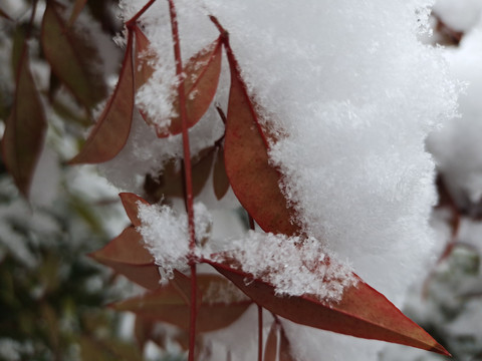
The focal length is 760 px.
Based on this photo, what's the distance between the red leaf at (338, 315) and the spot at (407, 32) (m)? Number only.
0.068

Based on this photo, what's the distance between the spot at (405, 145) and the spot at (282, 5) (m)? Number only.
0.042

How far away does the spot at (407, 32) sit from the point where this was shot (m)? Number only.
0.172

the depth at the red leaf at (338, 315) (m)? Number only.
0.145

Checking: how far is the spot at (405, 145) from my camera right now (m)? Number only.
0.163

